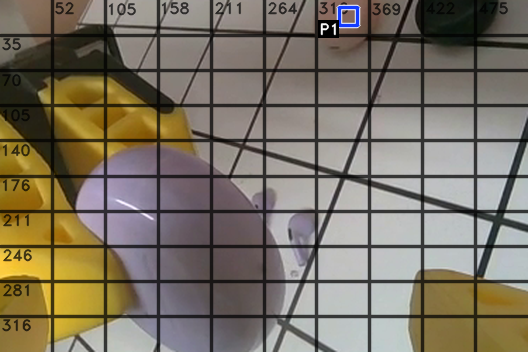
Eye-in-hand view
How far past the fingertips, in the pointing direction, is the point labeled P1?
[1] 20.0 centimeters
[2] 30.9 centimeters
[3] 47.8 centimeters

2

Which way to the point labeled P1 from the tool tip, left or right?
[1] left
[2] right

2

